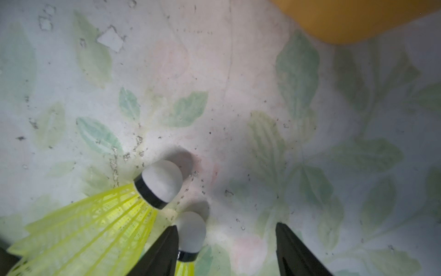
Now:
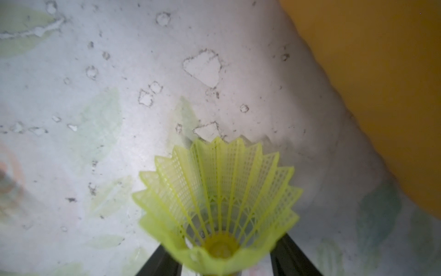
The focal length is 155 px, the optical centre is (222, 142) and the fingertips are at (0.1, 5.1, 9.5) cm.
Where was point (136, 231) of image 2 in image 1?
[82, 152]
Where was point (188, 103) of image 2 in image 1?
[82, 15]
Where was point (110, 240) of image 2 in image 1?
[64, 167]
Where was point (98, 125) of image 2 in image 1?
[17, 62]
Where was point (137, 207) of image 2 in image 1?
[75, 129]
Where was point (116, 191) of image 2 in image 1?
[53, 119]
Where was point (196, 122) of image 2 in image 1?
[95, 32]
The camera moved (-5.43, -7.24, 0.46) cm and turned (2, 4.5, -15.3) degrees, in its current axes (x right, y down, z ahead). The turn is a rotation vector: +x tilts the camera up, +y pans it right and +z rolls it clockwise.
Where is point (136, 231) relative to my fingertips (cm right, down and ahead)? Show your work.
Same point in image 1: (82, 152)
Lens distortion: small
Without the rotation = (82, 152) rotated by (-2, -4.5, 15.3) degrees = (60, 116)
Shift in y = 116 - 231 = -115 px
Pixels from centre = 116 - 142 = -26 px
Depth = (focal length · move down - pixels from centre · move ahead) / shift = (155 · (-7.24) - (-26) · 0.46) / (-115) = (-1122.2 - (-11.96)) / (-115) = -1110.24 / (-115) = 9.7 cm
Right of the camera ≈ -5.4 cm
Down from the camera ≈ 5.1 cm
Offset = (right, down, depth) - fingertips = (-5.4, 5.1, 9.7) - (0.1, 5.1, 9.5) = (-5.5, 0.0, 0.2) cm
Between the fingers? no
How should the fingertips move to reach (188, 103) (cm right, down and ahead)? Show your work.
Same point in image 1: (82, 15)
Lens distortion: small
Without the rotation = (82, 15) rotated by (-2, -4.5, 15.3) degrees = (104, -19)
Shift in y = -19 - 103 = -122 px
Pixels from centre = -19 - 142 = -161 px
Depth = (focal length · move down - pixels from centre · move ahead) / shift = (155 · (-7.24) - (-161) · 0.46) / (-122) = (-1122.2 - (-74.06)) / (-122) = -1048.14 / (-122) = 8.6 cm
Right of the camera ≈ -1.9 cm
Down from the camera ≈ -2.0 cm
Offset = (right, down, depth) - fingertips = (-1.9, -2.0, 8.6) - (0.1, 5.1, 9.5) = (-2.0, -7.1, -0.9) cm
Between the fingers? no
